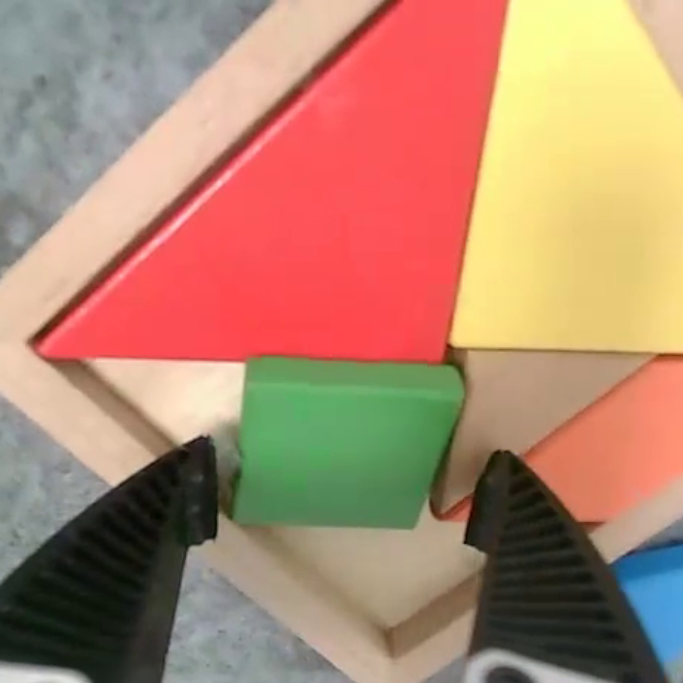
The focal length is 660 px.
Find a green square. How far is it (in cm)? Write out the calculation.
Position in the image: (348, 439)
Endpoints: (238, 440), (449, 447)
Size in pixels = √((449 − 238)² + (447 − 440)²) = 211 px
Actual size ≈ 3.8 cm
Depth = focal length × actual size ÷ size in pixels = 660 × 3.8 ÷ 211 = 11.9 cm
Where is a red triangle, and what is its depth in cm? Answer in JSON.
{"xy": [336, 222], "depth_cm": 10.7}
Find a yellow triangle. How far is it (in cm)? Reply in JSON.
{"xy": [587, 206], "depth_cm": 10.8}
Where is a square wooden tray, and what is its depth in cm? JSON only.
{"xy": [70, 408], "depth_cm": 11.9}
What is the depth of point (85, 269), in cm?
11.0
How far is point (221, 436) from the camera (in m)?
0.13
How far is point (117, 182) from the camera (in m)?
0.10
